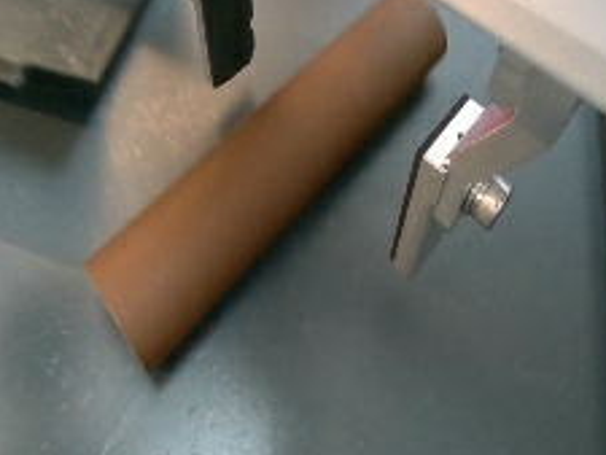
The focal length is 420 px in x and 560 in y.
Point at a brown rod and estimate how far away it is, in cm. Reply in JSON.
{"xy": [168, 267], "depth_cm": 12.3}
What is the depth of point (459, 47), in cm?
19.6
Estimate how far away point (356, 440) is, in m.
0.127
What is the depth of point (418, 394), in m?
0.133
